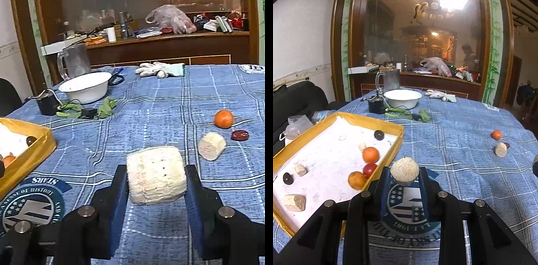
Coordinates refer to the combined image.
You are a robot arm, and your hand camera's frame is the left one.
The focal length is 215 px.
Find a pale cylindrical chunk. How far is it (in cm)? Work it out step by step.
Pixel: (156, 179)
Opposite edges: (128, 178), (184, 172)
Span in pixels = √((184 - 128)² + (178 - 172)²) = 56 px
Actual span ≈ 2.9 cm
Distance from the camera = focal length · actual span / span in pixels = 215 · 2.9 / 56 = 11.1 cm
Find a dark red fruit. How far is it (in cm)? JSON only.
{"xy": [239, 134], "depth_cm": 33.2}
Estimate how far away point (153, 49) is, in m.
1.020
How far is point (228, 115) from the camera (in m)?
0.366
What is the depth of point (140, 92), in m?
0.572
